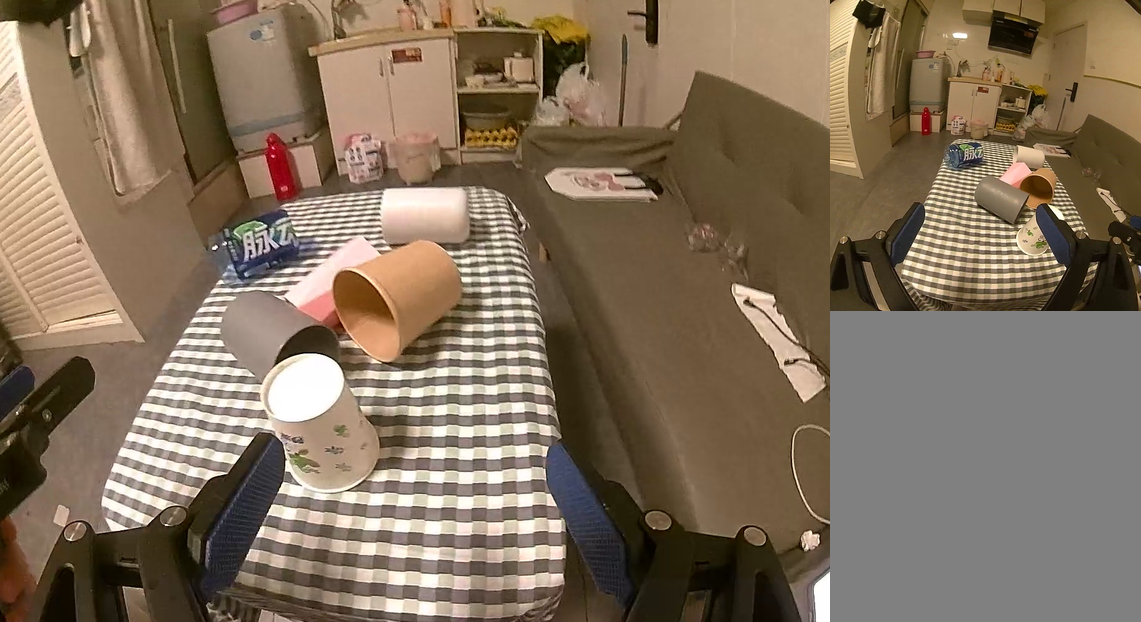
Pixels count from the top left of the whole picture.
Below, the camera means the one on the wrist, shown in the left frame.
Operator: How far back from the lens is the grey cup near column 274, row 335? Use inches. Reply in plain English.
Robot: From the viewpoint of this photo, the grey cup near column 274, row 335 is 10.8 inches away.
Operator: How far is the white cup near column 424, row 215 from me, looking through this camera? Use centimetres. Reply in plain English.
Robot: From where the picture was taken, the white cup near column 424, row 215 is about 42.5 centimetres away.
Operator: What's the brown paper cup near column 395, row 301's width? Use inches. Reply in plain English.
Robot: The brown paper cup near column 395, row 301 has a width of 2.9 inches.
